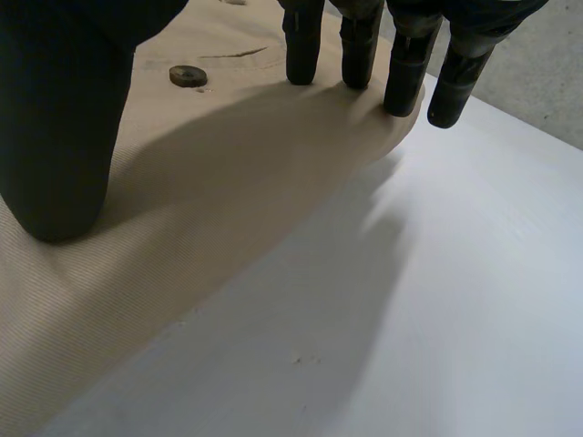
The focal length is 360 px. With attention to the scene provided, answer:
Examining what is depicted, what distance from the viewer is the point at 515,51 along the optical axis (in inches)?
19.60

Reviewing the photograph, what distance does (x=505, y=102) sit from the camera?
0.529 meters

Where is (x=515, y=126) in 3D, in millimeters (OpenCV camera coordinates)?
(319, -126, 499)

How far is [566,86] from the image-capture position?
1.594ft

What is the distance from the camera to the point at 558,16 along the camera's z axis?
46.1cm

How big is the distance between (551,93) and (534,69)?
0.041m

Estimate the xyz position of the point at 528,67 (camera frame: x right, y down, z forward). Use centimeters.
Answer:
(33.7, -20.7, 49.8)

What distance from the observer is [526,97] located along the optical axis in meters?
0.514

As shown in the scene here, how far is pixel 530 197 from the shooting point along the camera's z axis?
14.53 inches

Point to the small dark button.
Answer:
(189, 75)

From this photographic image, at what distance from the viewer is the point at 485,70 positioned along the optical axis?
0.524 m

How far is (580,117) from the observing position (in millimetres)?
493
